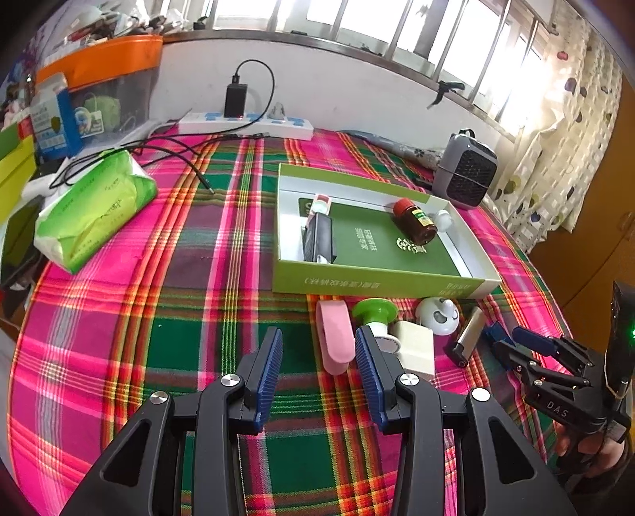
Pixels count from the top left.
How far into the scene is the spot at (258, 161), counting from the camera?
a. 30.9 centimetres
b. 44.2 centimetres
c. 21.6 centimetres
a

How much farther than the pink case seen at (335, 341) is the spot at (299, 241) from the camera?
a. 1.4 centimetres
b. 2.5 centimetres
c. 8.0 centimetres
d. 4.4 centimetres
c

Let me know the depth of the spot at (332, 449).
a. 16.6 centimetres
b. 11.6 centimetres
b

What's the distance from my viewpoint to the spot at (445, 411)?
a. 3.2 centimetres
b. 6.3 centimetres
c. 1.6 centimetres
b

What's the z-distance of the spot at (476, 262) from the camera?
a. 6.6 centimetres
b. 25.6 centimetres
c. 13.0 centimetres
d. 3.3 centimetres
b

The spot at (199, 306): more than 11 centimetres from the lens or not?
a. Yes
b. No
a

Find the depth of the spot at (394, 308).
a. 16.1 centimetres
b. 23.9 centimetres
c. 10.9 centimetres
a

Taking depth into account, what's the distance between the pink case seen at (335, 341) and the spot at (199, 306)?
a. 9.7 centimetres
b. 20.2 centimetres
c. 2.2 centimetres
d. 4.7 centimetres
a

